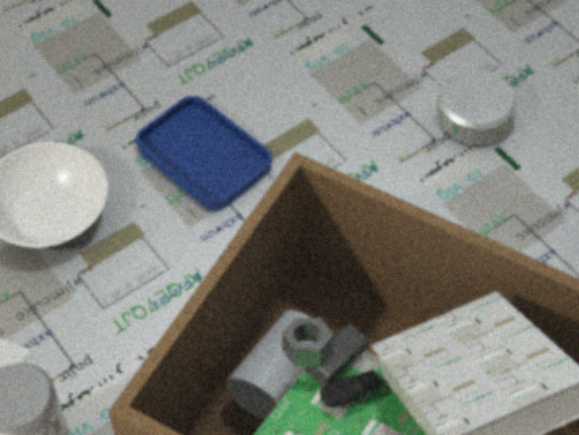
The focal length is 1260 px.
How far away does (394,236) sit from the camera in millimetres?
1150

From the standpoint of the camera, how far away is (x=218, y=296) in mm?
1092

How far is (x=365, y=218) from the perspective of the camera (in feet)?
3.783

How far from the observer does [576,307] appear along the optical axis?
3.563 ft

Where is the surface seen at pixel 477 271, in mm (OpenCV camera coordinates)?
(167, 48, 1124)

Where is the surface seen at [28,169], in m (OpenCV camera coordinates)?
(-0.278, -0.051, 1.337)

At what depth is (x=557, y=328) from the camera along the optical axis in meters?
1.125

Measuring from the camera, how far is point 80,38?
1.467 m

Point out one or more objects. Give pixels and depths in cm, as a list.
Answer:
- nut (307,331): 110.3 cm
- can (476,106): 135.9 cm
- bowl (42,195): 133.1 cm

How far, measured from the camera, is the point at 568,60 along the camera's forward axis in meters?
1.443

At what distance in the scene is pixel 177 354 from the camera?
106.1cm
